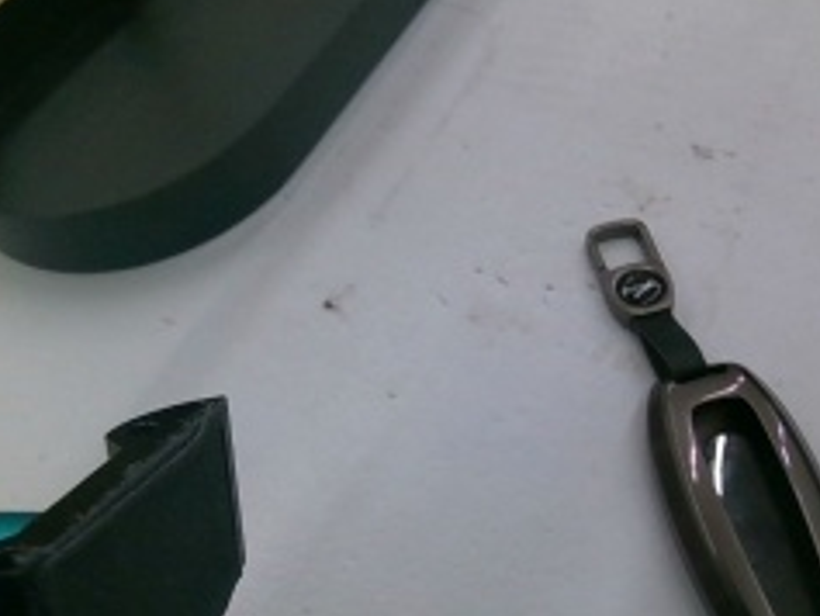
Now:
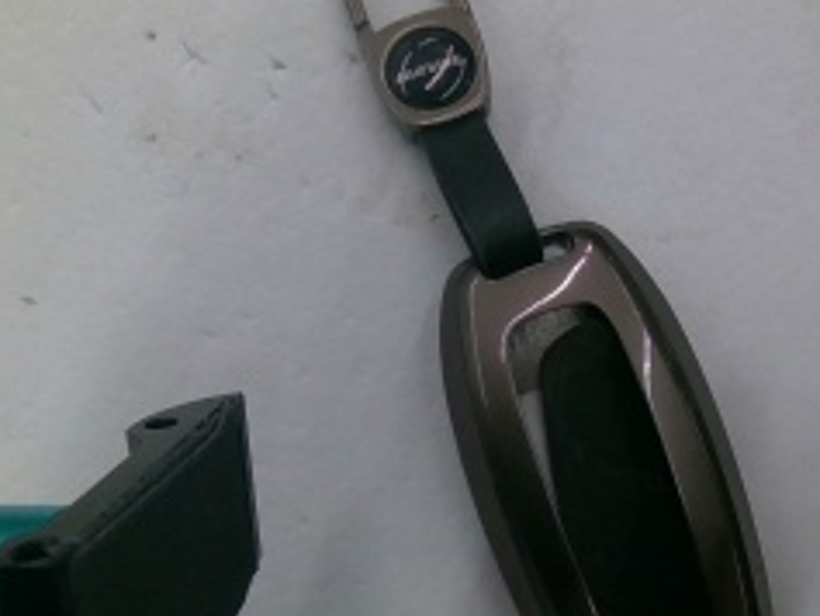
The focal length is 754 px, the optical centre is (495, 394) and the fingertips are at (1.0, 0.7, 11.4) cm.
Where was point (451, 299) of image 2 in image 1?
[652, 399]
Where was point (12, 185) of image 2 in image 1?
[391, 336]
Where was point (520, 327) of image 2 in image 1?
[698, 410]
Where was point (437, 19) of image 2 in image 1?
[643, 265]
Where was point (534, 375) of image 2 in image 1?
[707, 439]
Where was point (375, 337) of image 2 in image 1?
[600, 427]
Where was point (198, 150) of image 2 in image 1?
[500, 326]
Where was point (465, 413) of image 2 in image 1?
[662, 461]
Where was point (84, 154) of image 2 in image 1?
[434, 324]
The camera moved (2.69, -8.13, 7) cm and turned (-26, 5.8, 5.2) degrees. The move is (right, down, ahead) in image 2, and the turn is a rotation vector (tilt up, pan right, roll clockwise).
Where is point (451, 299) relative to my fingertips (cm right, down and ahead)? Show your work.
Match in image 1: (652, 399)
Lens distortion: small
Corrected for the turn = (652, 399) rotated by (26, -5.8, -5.2) degrees = (569, 23)
Shift in y = 23 - 299 = -276 px
Pixels from centre = 23 - 394 = -371 px
Depth = (focal length * move down - pixels from centre * move ahead) / shift = (754 * (-8.13) - (-371) * 7) / (-276) = (-6130.02 - (-2597)) / (-276) = -3533.02 / (-276) = 12.8 cm
Right of the camera = (x - centre x) * depth / focal length = (451 - 495) * 12.8 / 754 = -0.7 cm
Down from the camera = (y - centre y) * depth / focal length = (299 - 394) * 12.8 / 754 = -1.6 cm
From the fingertips = (right, down, depth) - fingertips = (-0.7, -1.6, 12.8) - (1.0, 0.7, 11.4) = (-1.7, -2.3, 1.4) cm
Between the fingers? no
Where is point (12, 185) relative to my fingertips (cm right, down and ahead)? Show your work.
Match in image 1: (391, 336)
Lens distortion: small
Corrected for the turn = (391, 336) rotated by (26, -5.8, -5.2) degrees = (265, -38)
Shift in x = 265 - 12 = 253 px
Pixels from centre = 265 - 495 = -230 px
Depth = (focal length * move right - pixels from centre * move ahead) / shift = (754 * 2.69 - (-230) * 7) / 253 = (2028.26 - (-1610)) / 253 = 3638.26 / 253 = 14.4 cm
Right of the camera = (x - centre x) * depth / focal length = (12 - 495) * 14.4 / 754 = -9.2 cm
Down from the camera = (y - centre y) * depth / focal length = (185 - 394) * 14.4 / 754 = -4.0 cm
From the fingertips = (right, down, depth) - fingertips = (-9.2, -4.0, 14.4) - (1.0, 0.7, 11.4) = (-10.2, -4.7, 3.0) cm
Between the fingers? no
